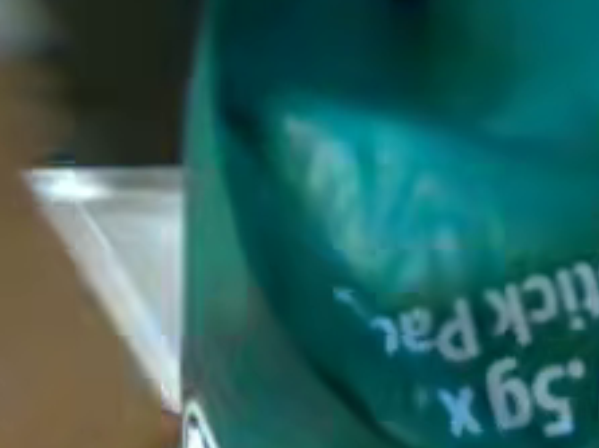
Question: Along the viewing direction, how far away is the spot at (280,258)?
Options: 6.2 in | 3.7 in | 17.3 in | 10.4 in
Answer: 3.7 in

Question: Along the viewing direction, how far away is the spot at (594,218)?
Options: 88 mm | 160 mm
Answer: 88 mm

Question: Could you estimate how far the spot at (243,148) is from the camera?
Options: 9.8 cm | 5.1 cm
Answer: 9.8 cm

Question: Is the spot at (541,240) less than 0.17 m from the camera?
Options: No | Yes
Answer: Yes

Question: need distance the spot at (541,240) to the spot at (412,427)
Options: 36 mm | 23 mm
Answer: 23 mm

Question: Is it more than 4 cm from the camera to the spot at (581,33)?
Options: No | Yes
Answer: Yes

